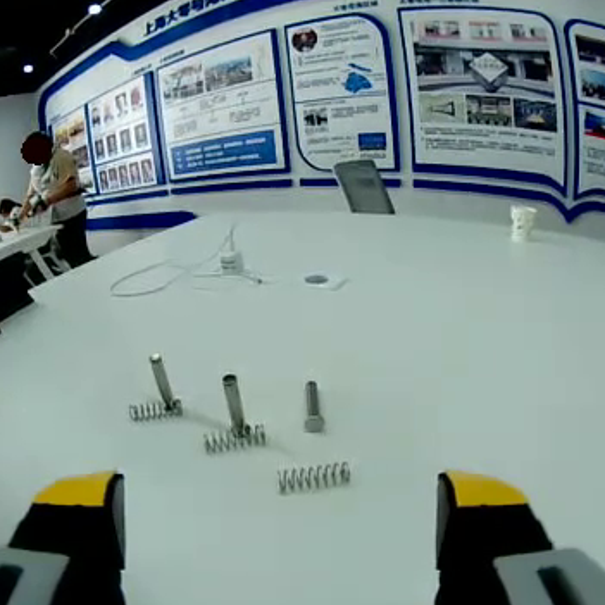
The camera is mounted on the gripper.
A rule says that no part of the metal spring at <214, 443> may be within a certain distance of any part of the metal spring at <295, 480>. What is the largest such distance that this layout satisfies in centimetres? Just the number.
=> 3.8
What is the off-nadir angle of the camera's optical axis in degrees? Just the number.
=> 66
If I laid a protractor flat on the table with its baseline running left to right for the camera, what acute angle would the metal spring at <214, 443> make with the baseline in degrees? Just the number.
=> 11
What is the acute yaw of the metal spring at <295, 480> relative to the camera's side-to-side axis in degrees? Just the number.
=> 2
